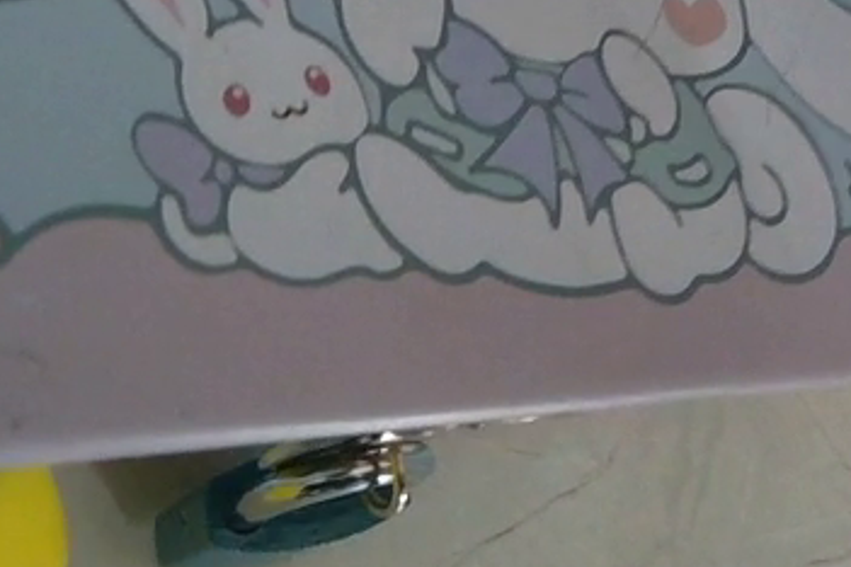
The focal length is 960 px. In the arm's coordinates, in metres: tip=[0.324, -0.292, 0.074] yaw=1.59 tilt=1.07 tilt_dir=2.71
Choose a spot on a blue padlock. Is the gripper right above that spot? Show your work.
Blue padlock: at (282, 502)
Spot straight below the gripper: (337, 533)
Gap right in the image ≈ -0.008 m
Gap up in the image ≈ 0.003 m
Image right, in the arm's axes = (cos(yaw), sin(yaw)) = (cos(1.59), sin(1.59)) = (-0.019, 1.000)
Image up, in the arm's axes = (-sin(yaw), cos(yaw)) = (-1.000, -0.019)
Move = gap right × image right + gap up × image up = -0.008 × (-0.019, 1.000) + 0.003 × (-1.000, -0.019) = (-0.003, -0.008) m
Goal = tip + move = (0.324, -0.292) + (-0.003, -0.008) = (0.321, -0.300) m
Length of the move = √((-0.003)² + (-0.008)²) = 0.009 m
Lined up (within 0.02 m)? 0.009 < 0.02, so yes
